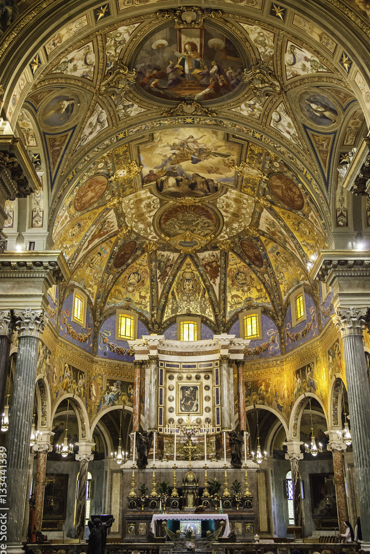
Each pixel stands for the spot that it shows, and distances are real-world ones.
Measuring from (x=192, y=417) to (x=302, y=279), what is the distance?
8.38 metres

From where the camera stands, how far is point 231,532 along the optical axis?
19253 millimetres

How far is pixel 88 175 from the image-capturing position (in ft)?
68.3

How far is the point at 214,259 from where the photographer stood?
99.0ft

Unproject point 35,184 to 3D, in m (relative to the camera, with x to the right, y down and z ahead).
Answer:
(-3.68, -2.29, 14.20)

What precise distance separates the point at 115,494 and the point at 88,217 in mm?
15542

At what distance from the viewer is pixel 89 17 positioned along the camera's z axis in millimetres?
14879

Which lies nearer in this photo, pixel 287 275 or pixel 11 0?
pixel 11 0

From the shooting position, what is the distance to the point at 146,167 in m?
23.0

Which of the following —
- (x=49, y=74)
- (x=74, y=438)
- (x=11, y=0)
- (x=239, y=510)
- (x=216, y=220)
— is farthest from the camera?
(x=74, y=438)

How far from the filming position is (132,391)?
29238 millimetres

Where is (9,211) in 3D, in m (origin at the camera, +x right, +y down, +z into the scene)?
(-5.78, -2.17, 18.97)

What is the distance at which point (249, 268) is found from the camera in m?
29.9

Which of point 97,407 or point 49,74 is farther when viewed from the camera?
point 97,407

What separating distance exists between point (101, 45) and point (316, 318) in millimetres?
15011

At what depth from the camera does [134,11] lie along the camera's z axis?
15.4m

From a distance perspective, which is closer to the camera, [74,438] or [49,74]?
[49,74]

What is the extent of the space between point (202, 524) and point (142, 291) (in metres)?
13.5

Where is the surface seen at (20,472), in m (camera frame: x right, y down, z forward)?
(-4.51, 5.36, 15.65)

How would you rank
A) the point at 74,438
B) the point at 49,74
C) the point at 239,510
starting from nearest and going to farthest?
the point at 49,74 < the point at 239,510 < the point at 74,438

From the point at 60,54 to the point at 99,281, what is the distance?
1462cm

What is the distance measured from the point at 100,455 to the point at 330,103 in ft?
75.8

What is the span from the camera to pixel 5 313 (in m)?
16.6
